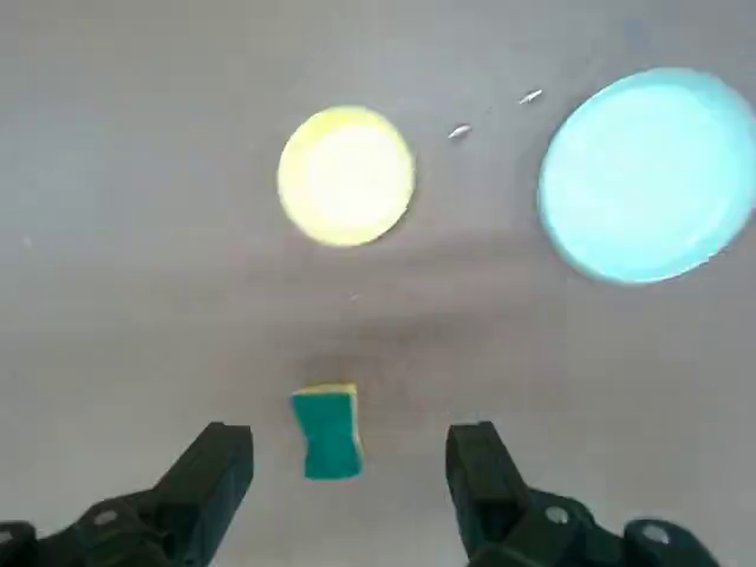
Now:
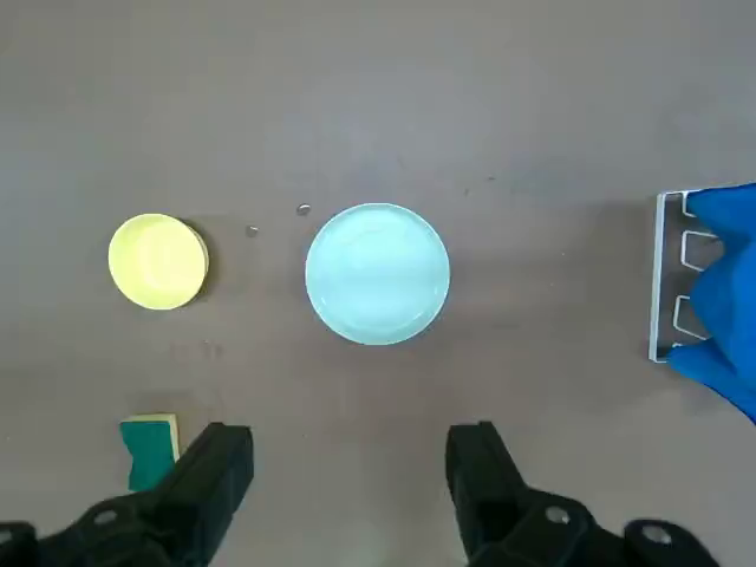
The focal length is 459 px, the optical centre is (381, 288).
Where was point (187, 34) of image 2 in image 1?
out of view
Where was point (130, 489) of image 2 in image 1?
[306, 477]
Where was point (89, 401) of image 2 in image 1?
[251, 368]
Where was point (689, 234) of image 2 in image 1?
out of view
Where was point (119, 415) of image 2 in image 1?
[288, 385]
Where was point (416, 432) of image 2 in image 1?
[678, 402]
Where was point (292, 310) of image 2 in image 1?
[514, 240]
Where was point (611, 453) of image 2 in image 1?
out of view
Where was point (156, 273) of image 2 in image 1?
[334, 200]
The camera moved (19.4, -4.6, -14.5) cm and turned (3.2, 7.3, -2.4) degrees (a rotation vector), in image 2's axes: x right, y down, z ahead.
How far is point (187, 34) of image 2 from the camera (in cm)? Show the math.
In image 1: out of view, so can't triangulate
Depth ≈ 54.5 cm
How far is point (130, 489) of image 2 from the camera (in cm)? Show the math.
In image 1: (306, 477)
Lens distortion: small
Corrected for the turn = (306, 477) rotated by (-3.2, -7.3, 2.4) degrees = (233, 509)
Disparity in x = 233 - 130 = 103 px
Pixels from centre = 233 - 381 = -148 px
Depth = (focal length × move right - pixels from centre × move ahead) / disparity = (459 × 19.4 - (-148) × (-14.5)) / 103 = (8904.6 - 2146) / 103 = 6758.6 / 103 = 65.6 cm
